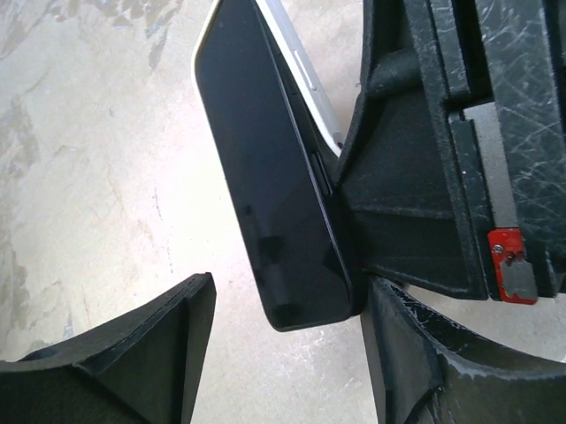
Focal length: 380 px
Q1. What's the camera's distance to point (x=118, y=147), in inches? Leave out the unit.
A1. 12.6

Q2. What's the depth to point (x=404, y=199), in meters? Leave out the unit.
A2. 0.111

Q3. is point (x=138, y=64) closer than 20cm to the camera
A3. no

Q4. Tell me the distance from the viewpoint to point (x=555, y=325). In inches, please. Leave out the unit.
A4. 6.8

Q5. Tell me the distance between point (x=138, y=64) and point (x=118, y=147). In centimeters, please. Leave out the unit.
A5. 6.9

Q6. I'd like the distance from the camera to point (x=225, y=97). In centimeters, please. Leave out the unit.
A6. 17.2

